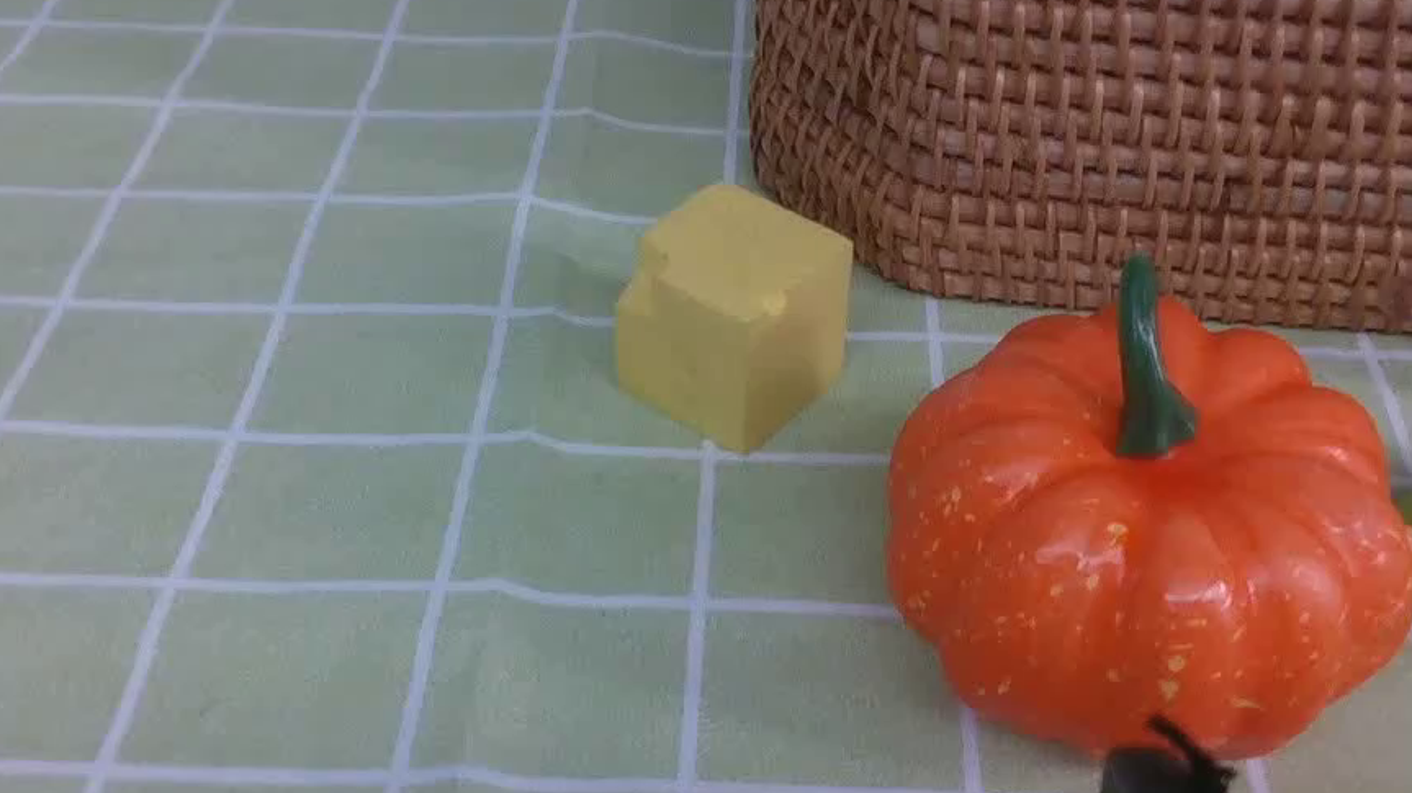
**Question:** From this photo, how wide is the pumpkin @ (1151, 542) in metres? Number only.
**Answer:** 0.082

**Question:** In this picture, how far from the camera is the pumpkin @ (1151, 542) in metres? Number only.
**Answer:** 0.222

